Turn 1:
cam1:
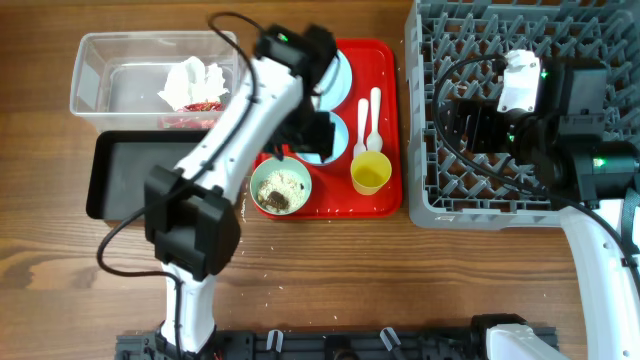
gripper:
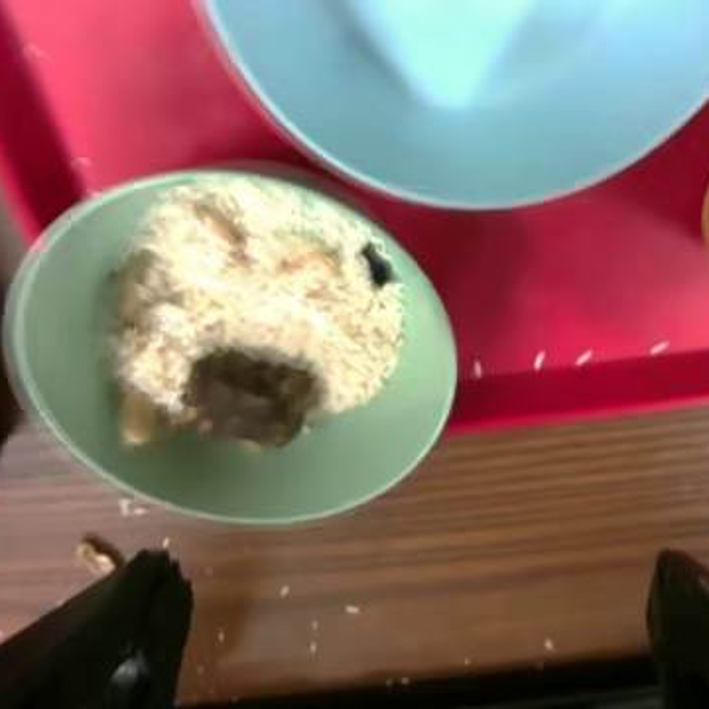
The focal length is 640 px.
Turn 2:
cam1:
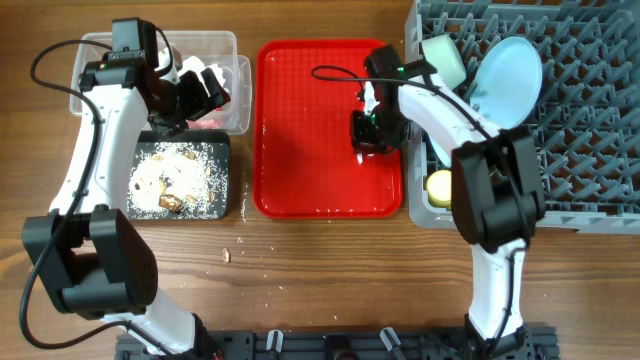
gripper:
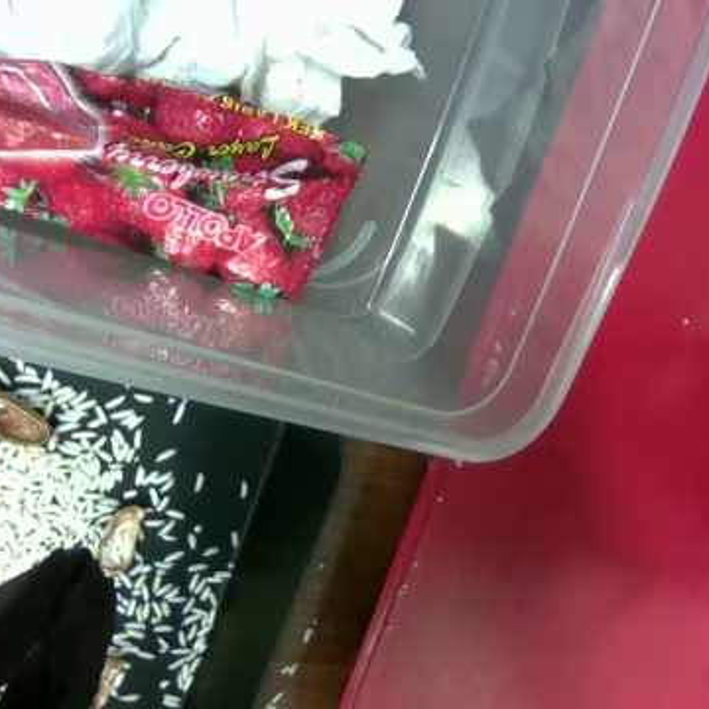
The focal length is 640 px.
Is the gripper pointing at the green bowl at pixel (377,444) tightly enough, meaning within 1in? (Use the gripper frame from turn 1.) No
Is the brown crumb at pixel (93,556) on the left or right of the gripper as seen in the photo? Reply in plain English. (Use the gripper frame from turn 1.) From what I can see, left.
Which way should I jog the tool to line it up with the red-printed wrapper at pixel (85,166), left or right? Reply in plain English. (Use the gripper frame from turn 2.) I'm going with left.
